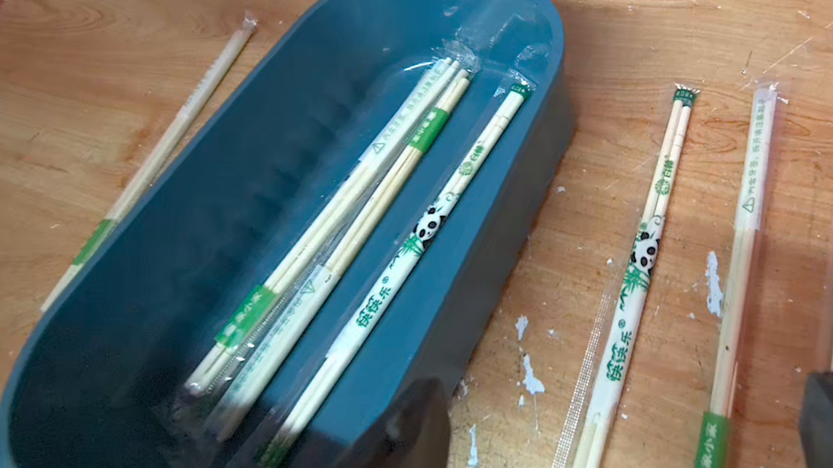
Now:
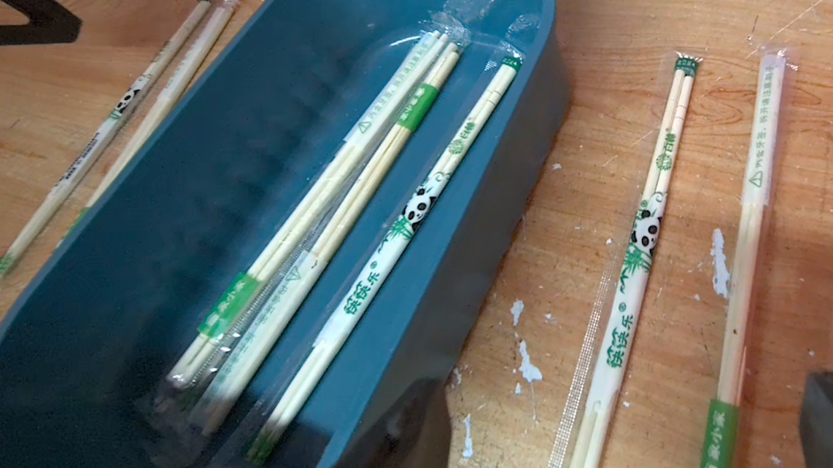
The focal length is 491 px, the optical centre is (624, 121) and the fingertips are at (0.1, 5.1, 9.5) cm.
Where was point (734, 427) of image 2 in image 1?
[726, 438]
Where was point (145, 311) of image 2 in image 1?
[164, 321]
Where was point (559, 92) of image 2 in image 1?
[566, 119]
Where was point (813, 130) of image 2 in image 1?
[802, 159]
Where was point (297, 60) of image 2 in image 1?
[316, 83]
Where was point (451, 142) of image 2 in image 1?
[461, 164]
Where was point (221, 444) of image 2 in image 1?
[235, 450]
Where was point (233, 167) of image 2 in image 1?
[251, 183]
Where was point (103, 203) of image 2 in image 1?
[133, 216]
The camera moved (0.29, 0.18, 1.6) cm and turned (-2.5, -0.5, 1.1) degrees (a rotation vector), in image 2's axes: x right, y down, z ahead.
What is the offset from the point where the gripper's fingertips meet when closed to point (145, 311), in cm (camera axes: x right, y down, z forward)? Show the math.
Same point in image 1: (164, 321)
Lens distortion: small
Corrected for the turn = (164, 321) rotated by (2.5, 0.5, -1.1) degrees = (183, 303)
Disparity in x = 183 - 145 = 38 px
Pixels from centre = 183 - 624 = -441 px
Depth = (focal length × move right - pixels from centre × move ahead) / disparity = (491 × 0.29 - (-441) × 1.6) / 38 = (142.39 - (-705.6)) / 38 = 847.99 / 38 = 22.3 cm
Right of the camera ≈ -21.8 cm
Down from the camera ≈ 8.1 cm
From the fingertips = (right, down, depth) - fingertips = (-21.8, 8.1, 22.3) - (0.1, 5.1, 9.5) = (-21.9, 3.0, 12.8) cm
Would the fingertips close on that exact spot? no
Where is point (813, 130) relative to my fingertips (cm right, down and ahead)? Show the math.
Same point in image 1: (802, 159)
Lens distortion: small
Corrected for the turn = (802, 159) rotated by (2.5, 0.5, -1.1) degrees = (807, 134)
Disparity in x = 807 - 813 = -6 px, too small to triangulate
Estimated depth ≈ 23.2 cm
Right of the camera = (x - centre x) × depth / focal length = (813 - 624) × 23.2 / 491 = 8.9 cm
Down from the camera = (y - centre y) × depth / focal length = (130 - 121) × 23.2 / 491 = 0.4 cm
From the fingertips = (right, down, depth) - fingertips = (8.9, 0.4, 23.2) - (0.1, 5.1, 9.5) = (8.8, -4.7, 13.7) cm
Would the fingertips close on that exact spot? no
